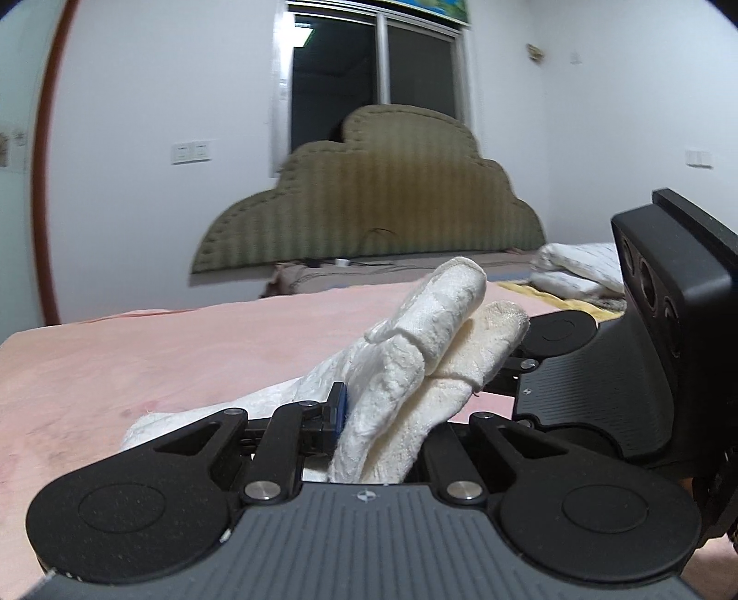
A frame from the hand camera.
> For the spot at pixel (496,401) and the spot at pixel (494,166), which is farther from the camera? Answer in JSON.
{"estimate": "spot at pixel (494,166)"}
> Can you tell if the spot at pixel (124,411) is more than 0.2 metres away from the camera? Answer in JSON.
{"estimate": true}
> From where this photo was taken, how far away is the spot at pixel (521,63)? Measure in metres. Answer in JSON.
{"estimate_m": 1.82}
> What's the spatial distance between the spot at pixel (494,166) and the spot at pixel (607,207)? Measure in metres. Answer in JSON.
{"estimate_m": 0.79}
